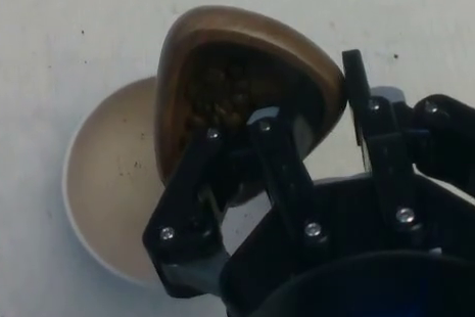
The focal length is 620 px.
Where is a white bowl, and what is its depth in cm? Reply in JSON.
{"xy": [110, 188], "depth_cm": 38.2}
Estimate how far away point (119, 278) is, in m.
0.398
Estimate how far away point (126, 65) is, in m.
0.387
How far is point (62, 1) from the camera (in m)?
0.380
